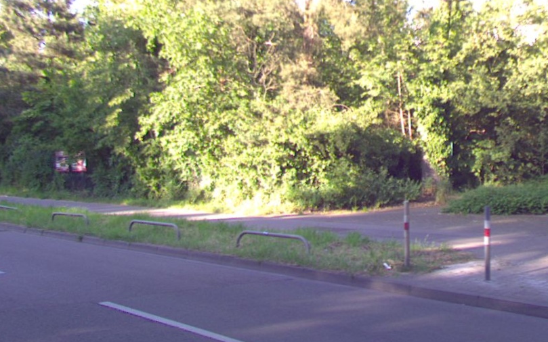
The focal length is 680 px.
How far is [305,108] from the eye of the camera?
20108mm

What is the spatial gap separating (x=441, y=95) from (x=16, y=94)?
2547 cm

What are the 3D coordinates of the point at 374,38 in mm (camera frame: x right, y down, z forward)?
(2992, -3827, 19737)

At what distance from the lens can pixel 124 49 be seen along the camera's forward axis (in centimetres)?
2493

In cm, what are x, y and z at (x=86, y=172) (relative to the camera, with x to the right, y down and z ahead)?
(-751, 2, 2906)

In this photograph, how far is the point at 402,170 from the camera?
2180 centimetres

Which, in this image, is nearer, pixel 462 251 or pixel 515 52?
pixel 462 251

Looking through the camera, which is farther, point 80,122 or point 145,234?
point 80,122

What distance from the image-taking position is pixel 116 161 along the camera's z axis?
25.7 m

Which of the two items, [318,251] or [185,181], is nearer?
[318,251]

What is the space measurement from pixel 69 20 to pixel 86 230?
20665mm

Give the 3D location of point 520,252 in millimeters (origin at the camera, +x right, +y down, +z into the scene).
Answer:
(4037, 1308, 10693)

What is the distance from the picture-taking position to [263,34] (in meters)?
19.8

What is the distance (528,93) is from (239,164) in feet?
39.1

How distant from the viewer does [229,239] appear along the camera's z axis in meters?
13.4

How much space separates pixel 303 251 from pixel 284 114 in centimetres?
858

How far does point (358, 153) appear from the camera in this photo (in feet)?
65.3

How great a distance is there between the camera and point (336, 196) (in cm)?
1918

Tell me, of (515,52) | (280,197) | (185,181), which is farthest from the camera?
(185,181)

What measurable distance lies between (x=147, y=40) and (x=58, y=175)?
441 inches

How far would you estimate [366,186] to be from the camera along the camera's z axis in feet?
64.8

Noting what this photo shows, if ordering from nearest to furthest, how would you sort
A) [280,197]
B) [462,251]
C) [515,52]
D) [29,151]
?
[462,251] < [280,197] < [515,52] < [29,151]

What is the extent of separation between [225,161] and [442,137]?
6853 mm
